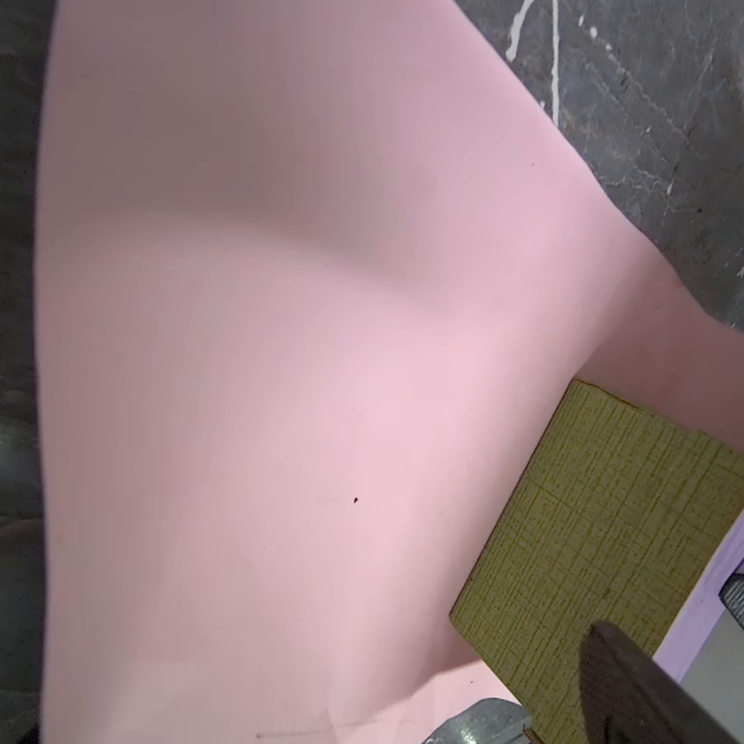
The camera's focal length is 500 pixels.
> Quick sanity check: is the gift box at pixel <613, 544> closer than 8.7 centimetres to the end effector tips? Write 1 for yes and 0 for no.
0
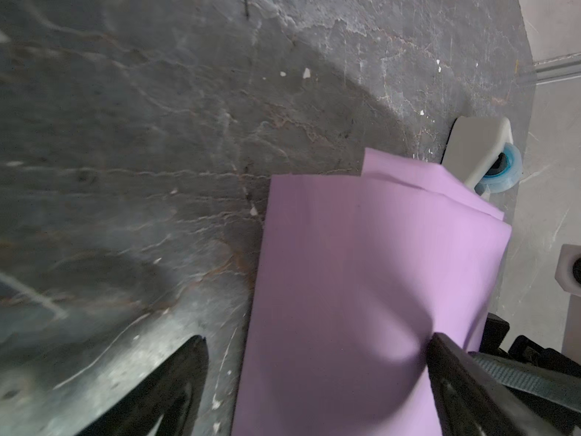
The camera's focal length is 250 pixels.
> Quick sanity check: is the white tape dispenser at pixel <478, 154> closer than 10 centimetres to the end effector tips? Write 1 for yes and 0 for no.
0
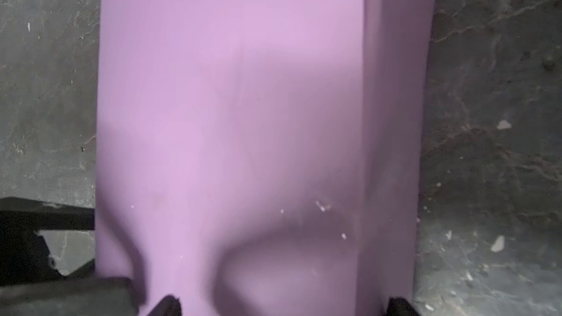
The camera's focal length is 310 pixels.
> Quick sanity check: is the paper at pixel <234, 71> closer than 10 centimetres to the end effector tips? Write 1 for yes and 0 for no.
1
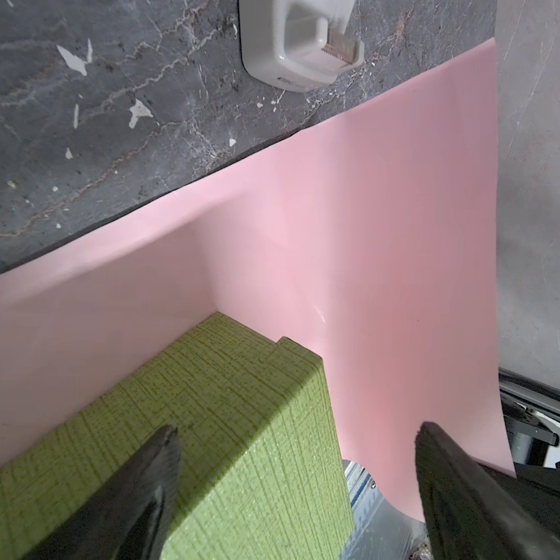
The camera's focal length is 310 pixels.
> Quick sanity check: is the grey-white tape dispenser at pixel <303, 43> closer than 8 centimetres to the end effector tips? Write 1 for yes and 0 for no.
0
